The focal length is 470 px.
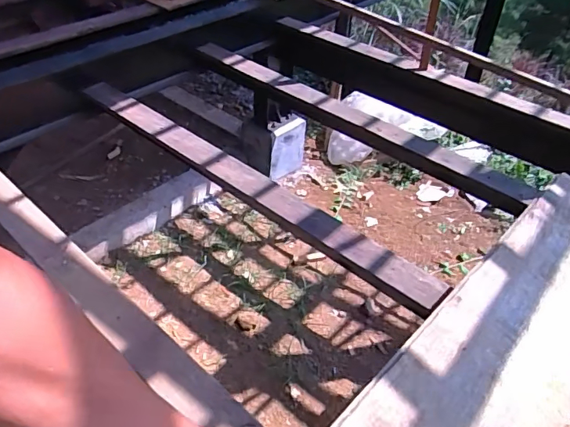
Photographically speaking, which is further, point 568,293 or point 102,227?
point 102,227

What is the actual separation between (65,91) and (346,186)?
1.71 metres

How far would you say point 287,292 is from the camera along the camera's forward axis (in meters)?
2.19

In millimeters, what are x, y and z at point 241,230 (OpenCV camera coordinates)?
(-234, 91, 2541)

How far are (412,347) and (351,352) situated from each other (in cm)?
137.2

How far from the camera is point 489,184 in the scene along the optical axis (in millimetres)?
1390

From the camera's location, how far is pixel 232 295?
216.3 cm

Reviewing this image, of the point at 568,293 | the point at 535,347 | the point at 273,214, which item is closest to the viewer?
the point at 535,347

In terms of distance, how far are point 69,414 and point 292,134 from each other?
2.59m

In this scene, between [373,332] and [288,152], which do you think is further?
[288,152]

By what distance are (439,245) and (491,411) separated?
1.96 m

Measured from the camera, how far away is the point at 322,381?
71.77 inches

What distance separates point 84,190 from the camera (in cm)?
261.3

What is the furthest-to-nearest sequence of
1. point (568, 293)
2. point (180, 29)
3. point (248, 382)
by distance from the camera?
1. point (180, 29)
2. point (248, 382)
3. point (568, 293)

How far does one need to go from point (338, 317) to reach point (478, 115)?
40.77 inches

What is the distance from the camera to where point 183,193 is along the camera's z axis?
2631 mm

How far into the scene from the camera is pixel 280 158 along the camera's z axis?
2.89 metres

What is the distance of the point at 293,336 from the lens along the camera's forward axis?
6.505ft

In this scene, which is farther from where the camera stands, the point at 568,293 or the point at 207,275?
the point at 207,275

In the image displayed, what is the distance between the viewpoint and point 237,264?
7.627ft

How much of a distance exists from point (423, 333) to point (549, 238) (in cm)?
46.0

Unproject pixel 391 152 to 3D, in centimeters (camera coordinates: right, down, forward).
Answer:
(35.0, -20.3, 155.3)

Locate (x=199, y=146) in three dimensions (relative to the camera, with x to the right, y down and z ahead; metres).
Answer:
(-0.267, -0.208, 1.466)
